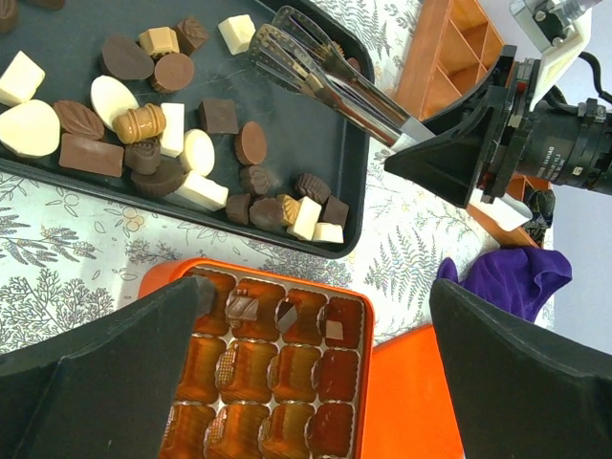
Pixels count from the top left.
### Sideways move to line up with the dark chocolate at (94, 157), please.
It comes to 14.3 cm to the left.

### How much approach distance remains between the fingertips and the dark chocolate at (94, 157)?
12.3 cm ahead.

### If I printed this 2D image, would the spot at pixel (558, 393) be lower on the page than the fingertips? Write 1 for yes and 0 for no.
1.

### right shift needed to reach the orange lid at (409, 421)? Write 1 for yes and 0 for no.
1

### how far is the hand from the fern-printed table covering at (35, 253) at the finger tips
Around 20.0 cm to the fern-printed table covering at (35, 253).

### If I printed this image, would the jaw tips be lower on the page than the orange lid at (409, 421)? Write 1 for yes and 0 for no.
0.

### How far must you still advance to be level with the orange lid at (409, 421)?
5.1 cm along the approach axis.

